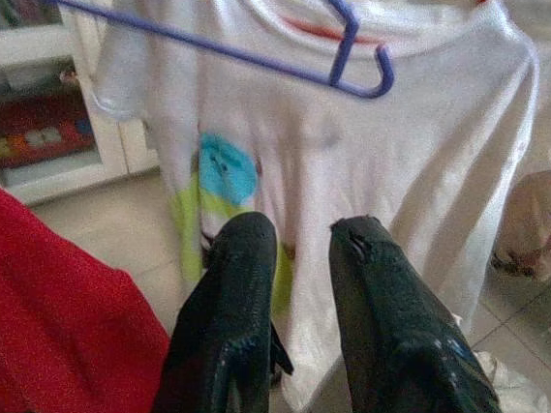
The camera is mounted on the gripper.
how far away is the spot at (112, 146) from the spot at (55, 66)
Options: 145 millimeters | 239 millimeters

239 millimeters

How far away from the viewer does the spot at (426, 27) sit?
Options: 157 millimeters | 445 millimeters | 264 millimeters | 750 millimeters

264 millimeters

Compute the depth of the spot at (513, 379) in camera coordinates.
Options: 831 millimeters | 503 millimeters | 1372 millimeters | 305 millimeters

831 millimeters

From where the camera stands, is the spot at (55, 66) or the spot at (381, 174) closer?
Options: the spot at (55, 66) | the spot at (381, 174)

the spot at (381, 174)

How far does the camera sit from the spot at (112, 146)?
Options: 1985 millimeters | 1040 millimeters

1040 millimeters

